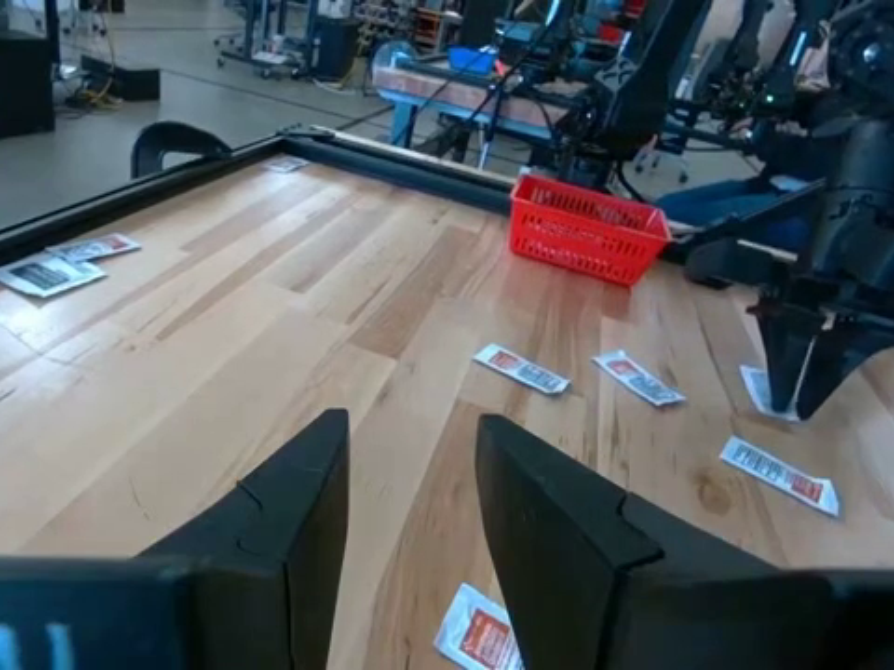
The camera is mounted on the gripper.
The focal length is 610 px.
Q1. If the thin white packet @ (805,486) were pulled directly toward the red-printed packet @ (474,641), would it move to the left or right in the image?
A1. left

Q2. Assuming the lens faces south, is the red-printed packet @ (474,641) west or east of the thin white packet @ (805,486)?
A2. east

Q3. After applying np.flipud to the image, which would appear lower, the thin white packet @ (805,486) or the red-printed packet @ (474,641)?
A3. the thin white packet

